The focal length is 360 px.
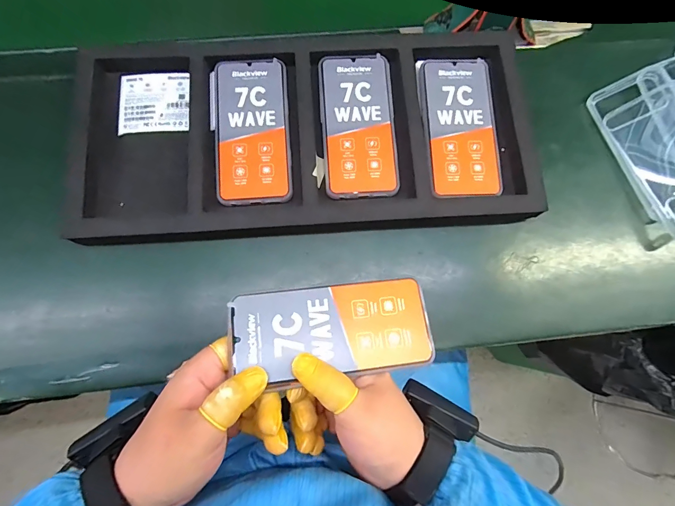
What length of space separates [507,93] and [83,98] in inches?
18.32

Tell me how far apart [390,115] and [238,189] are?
0.607 feet

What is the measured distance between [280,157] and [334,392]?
24.6 centimetres

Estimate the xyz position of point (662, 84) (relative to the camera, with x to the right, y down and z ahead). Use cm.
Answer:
(36.7, -19.0, 40.9)

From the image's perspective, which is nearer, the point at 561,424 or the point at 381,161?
the point at 381,161

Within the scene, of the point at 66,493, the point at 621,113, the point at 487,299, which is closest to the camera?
the point at 66,493

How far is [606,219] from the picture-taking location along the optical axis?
0.416 metres

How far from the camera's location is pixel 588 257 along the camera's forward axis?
15.79 inches

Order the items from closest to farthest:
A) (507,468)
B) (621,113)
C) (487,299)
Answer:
(507,468) < (487,299) < (621,113)

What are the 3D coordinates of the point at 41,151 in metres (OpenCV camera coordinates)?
(-0.431, -0.148, 0.528)

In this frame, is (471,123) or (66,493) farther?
(471,123)

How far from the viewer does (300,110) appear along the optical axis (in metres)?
0.396

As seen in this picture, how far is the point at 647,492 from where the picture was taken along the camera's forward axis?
3.345ft

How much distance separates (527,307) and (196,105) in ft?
1.372

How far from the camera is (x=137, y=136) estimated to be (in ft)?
1.316

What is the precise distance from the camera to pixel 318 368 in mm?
271

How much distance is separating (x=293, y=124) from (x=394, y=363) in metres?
0.268

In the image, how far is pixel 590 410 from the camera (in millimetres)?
1075

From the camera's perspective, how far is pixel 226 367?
0.284m

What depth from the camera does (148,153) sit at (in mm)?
394

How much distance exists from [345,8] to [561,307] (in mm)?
705

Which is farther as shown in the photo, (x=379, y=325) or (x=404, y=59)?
(x=404, y=59)

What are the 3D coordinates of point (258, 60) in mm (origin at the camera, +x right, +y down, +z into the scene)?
(-90, -219, 411)
